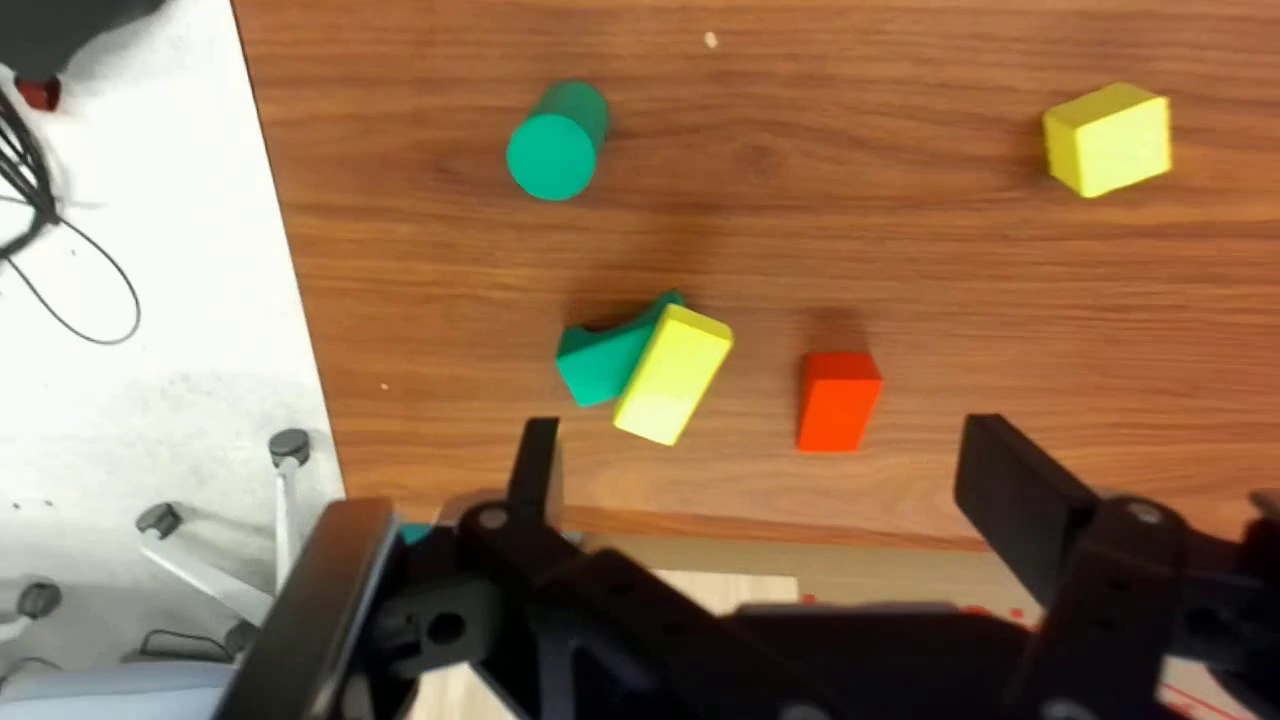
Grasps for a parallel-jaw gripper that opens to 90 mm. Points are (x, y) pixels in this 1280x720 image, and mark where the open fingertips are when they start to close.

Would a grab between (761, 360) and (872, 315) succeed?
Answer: No

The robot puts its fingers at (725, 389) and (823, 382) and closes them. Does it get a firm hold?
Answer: No

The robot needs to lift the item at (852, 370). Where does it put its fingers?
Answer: [[778, 398], [884, 406]]

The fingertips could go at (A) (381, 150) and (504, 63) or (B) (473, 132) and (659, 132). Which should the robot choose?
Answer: B

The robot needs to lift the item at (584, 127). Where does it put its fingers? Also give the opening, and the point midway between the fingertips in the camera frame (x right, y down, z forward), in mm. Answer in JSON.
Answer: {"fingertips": [[507, 96], [621, 175]], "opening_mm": 52, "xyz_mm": [-29, -87, 284]}

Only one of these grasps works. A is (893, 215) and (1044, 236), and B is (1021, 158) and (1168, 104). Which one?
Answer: B

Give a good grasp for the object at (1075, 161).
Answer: [[1092, 36], [1109, 211]]

